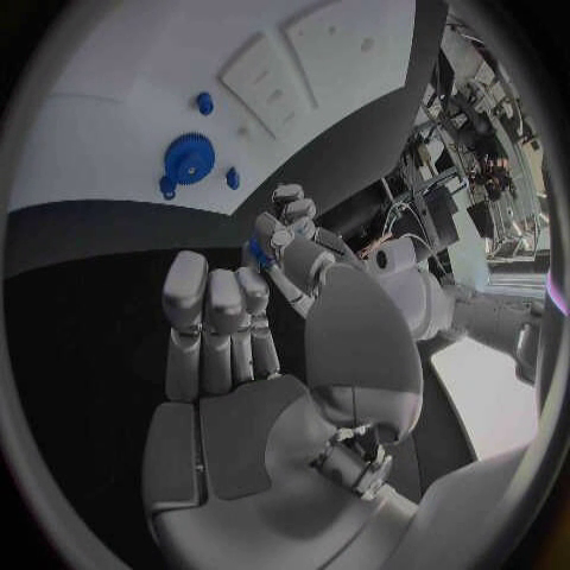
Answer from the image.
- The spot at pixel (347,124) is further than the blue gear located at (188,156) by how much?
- That's about 7.3 centimeters.
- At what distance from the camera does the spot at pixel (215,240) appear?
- Depth: 42.7 centimeters.
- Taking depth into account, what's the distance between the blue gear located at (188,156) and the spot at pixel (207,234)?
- Looks like 24.4 centimeters.
